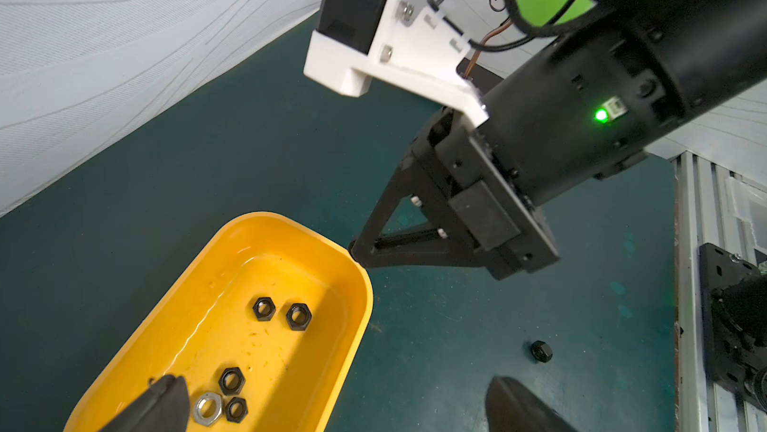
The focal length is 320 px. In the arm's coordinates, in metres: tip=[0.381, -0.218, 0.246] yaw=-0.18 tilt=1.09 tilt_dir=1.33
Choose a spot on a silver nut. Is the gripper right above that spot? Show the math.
Silver nut: pixel (208, 402)
Spot straight below the gripper: (311, 431)
Error right in the image ≈ -0.092 m
Error up in the image ≈ 0.024 m
Image right, in the arm's axes = (cos(yaw), sin(yaw)) = (cos(-0.18), sin(-0.18)) = (0.984, -0.179)
Image up, in the arm's axes = (-sin(yaw), cos(yaw)) = (0.179, 0.984)
Move = error right × image right + error up × image up = -0.092 × (0.984, -0.179) + 0.024 × (0.179, 0.984) = (-0.086, 0.040) m
Goal = tip + move = (0.381, -0.218) + (-0.086, 0.040) = (0.295, -0.178) m
Length of the move = √((-0.086)² + 0.040²) = 0.095 m
Lined up (within 0.02 m)? 0.095 ≥ 0.02, so no
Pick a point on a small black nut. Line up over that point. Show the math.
Small black nut: pixel (236, 408)
Spot straight below the gripper: (311, 431)
Error right in the image ≈ -0.066 m
Error up in the image ≈ 0.020 m
Image right, in the arm's axes = (cos(yaw), sin(yaw)) = (cos(-0.18), sin(-0.18)) = (0.984, -0.179)
Image up, in the arm's axes = (-sin(yaw), cos(yaw)) = (0.179, 0.984)
Move = error right × image right + error up × image up = -0.066 × (0.984, -0.179) + 0.020 × (0.179, 0.984) = (-0.061, 0.031) m
Goal = tip + move = (0.381, -0.218) + (-0.061, 0.031) = (0.320, -0.187) m
Length of the move = √((-0.061)² + 0.031²) = 0.068 m
Already lined up (within 0.02 m)? 0.068 ≥ 0.02, so no
